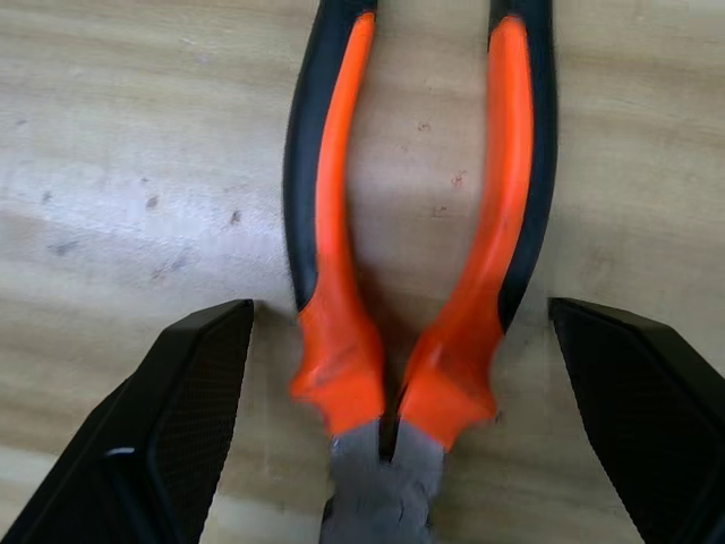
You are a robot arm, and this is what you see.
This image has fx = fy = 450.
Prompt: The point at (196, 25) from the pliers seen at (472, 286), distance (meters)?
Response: 0.091 m.

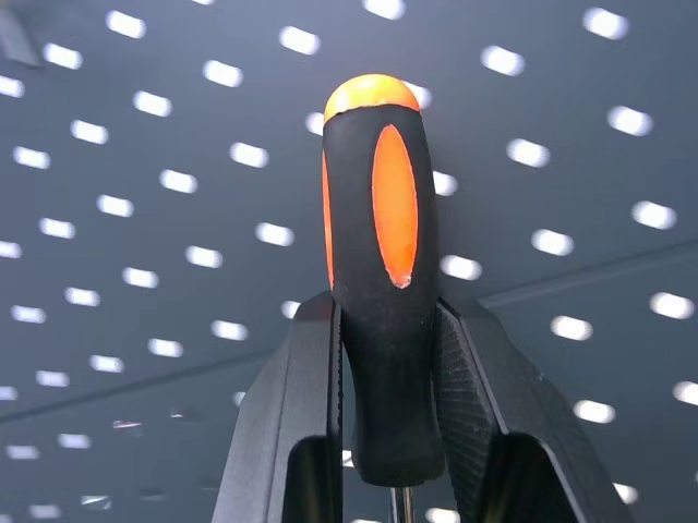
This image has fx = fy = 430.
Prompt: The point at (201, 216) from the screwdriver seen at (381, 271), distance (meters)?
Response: 0.076 m.

